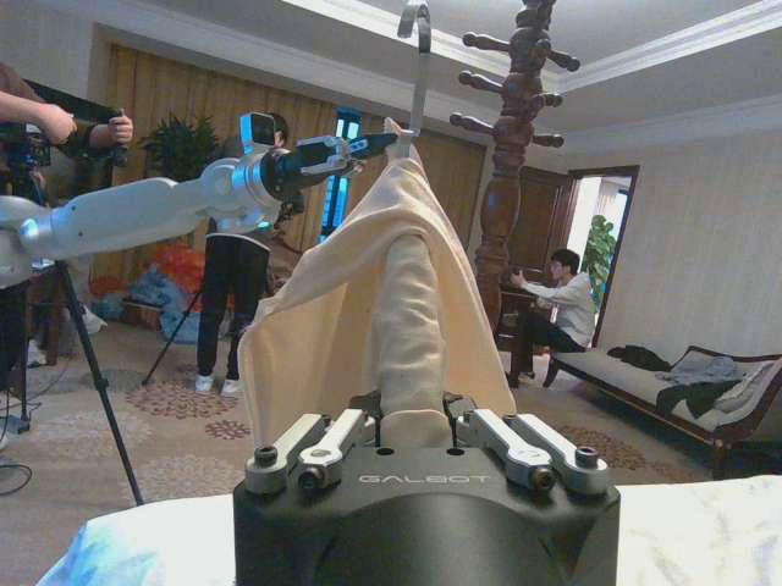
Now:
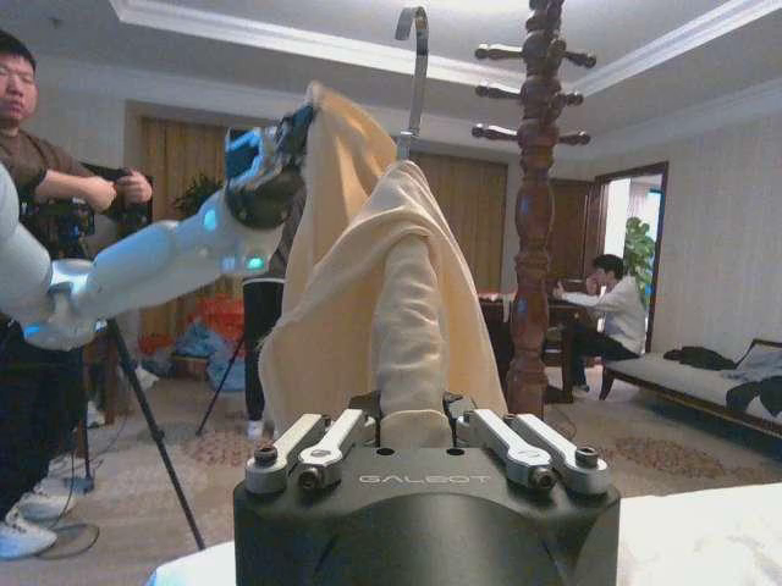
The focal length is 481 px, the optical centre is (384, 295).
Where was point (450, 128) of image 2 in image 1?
[430, 104]
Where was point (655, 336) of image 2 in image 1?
[603, 332]
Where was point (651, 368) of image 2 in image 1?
[595, 362]
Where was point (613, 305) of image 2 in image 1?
[567, 299]
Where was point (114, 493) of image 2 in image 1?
[50, 436]
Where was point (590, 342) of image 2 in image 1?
[542, 332]
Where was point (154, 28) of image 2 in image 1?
out of view
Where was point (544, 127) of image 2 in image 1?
[520, 125]
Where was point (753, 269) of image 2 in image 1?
[699, 279]
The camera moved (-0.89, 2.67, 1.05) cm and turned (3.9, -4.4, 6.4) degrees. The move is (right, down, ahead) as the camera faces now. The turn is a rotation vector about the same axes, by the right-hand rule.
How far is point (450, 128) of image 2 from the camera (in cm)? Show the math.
In image 1: (430, 104)
Lens distortion: small
Without the rotation = (430, 104) rotated by (-3.9, 4.4, -6.4) degrees = (446, 134)
Disparity in y = 134 - 128 = 6 px, too small to triangulate
Estimated depth: about 476.5 cm
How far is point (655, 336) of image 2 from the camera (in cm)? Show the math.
In image 1: (603, 332)
Lens distortion: small
Without the rotation = (603, 332) rotated by (-3.9, 4.4, -6.4) degrees = (656, 339)
Disparity in y = 339 - 336 = 3 px, too small to triangulate
Estimated depth: about 436.3 cm
